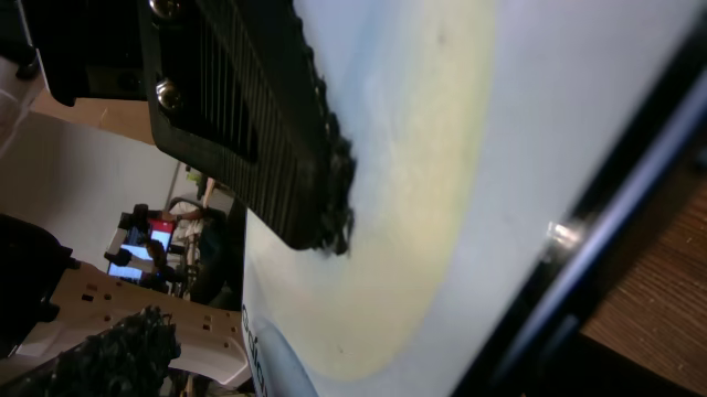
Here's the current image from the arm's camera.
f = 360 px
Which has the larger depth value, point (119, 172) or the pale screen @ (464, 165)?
Point (119, 172).

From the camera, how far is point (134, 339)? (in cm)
7.7 cm.

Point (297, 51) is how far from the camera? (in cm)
6.2 cm.

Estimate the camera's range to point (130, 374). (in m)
0.078 m.

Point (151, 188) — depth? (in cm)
356.9 cm.

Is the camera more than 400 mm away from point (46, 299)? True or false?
False.

